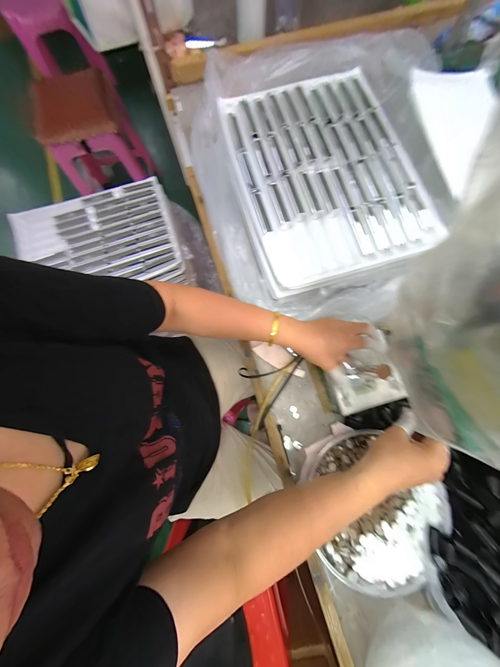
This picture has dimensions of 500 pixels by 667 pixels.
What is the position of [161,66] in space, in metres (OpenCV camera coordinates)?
(-0.212, -0.640, 0.507)

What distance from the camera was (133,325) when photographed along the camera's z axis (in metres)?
0.272

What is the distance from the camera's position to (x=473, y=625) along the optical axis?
0.289 metres

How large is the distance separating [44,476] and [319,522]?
290 millimetres

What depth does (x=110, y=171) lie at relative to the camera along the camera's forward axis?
4.507ft

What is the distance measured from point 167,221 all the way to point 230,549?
71.6 cm

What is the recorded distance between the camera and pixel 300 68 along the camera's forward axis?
1.446 feet

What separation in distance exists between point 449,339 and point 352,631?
20.40 inches

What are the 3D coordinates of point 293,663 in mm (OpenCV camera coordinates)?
(118, 883, 567)

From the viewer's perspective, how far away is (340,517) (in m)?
0.260

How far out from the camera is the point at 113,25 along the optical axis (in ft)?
1.418

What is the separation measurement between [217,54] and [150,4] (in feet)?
0.552

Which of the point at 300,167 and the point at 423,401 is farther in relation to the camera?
the point at 300,167

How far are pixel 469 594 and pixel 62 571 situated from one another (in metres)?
0.507

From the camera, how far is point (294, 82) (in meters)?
0.455

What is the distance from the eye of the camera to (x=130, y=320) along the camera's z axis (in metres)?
0.270

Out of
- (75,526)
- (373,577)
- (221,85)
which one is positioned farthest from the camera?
(221,85)

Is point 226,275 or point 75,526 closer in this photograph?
point 75,526

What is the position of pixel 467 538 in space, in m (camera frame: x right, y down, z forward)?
(0.330, 0.310, 0.321)

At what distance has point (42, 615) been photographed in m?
0.137

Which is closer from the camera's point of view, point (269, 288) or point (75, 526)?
point (75, 526)

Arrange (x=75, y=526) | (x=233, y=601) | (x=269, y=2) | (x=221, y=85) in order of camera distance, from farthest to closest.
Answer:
1. (x=269, y=2)
2. (x=221, y=85)
3. (x=233, y=601)
4. (x=75, y=526)

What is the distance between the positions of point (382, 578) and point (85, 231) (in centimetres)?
99.4
